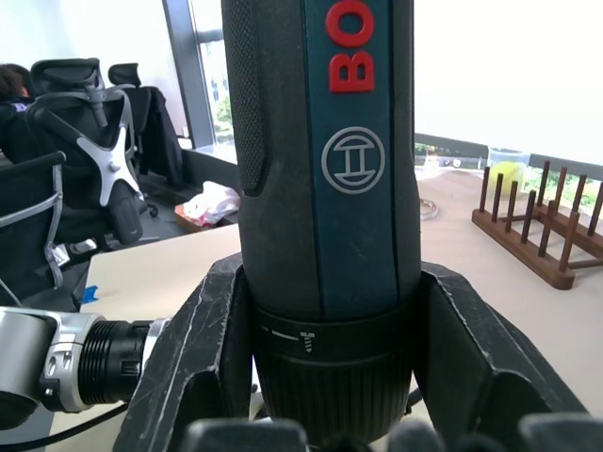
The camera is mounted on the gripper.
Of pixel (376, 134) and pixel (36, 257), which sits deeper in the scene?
Pixel (36, 257).
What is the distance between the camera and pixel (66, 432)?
269 mm.
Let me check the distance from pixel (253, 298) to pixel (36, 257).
1316 mm.
